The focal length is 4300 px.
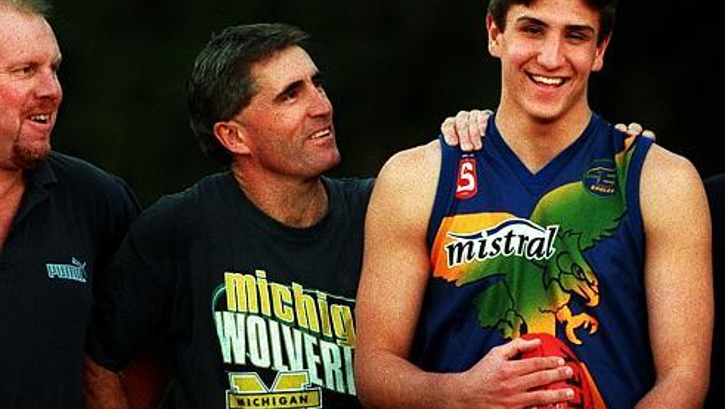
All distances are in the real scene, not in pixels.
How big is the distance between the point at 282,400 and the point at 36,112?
3.24 ft

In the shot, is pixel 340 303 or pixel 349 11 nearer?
pixel 340 303

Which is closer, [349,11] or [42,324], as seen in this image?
[42,324]

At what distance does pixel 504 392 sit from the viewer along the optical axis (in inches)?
385

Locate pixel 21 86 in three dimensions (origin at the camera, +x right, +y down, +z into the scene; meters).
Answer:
(-0.88, -0.30, 11.04)

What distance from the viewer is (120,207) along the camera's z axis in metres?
11.7

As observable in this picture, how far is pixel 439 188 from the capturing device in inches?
405

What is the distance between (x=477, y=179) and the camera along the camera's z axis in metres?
10.3

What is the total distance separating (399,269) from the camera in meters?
10.3

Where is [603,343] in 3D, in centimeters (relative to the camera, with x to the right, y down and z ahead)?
(57, 33, 1010)

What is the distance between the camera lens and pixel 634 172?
10220 millimetres

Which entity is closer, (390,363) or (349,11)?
(390,363)

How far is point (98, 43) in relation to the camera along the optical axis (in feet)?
75.6

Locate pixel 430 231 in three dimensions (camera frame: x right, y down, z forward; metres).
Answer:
(0.16, 0.06, 10.28)

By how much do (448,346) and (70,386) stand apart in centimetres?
117

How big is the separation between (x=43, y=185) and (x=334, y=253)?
2.67 ft

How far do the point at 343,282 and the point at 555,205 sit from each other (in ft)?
4.17

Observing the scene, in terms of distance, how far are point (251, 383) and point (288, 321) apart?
204mm

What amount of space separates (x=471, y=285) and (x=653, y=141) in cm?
62

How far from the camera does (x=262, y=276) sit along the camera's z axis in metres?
11.3

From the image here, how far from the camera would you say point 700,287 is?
10.1 metres
